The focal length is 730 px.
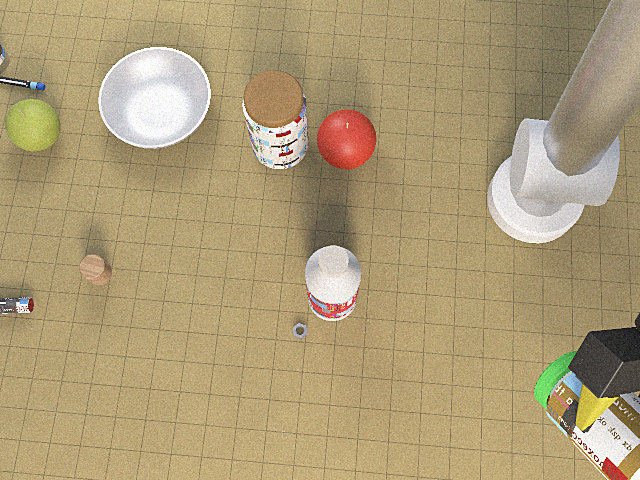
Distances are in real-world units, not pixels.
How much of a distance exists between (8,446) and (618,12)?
764mm

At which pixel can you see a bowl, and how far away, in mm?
(154, 97), 950 mm

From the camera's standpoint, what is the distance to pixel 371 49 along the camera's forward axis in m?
0.97

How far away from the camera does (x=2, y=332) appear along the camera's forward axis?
0.86 meters

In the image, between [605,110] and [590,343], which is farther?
[605,110]

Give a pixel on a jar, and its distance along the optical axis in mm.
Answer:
(276,119), 799 mm

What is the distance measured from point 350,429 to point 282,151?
0.33 meters

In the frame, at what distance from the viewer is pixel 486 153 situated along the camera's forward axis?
927 millimetres

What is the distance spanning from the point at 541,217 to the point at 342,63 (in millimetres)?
330

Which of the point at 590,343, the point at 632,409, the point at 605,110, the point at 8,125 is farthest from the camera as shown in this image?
the point at 8,125

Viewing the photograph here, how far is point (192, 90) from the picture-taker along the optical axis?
3.109 feet

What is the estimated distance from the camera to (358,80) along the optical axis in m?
0.96

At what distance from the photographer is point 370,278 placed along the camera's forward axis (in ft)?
2.89

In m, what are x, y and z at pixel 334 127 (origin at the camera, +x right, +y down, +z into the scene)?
(0.017, -0.134, 0.867)

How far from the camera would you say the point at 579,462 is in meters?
0.81

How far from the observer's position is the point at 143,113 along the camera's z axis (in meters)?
0.94

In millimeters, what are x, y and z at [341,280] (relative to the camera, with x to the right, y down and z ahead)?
(22, 41, 735)

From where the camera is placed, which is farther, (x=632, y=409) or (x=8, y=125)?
(x=8, y=125)

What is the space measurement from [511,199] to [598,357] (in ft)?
1.29
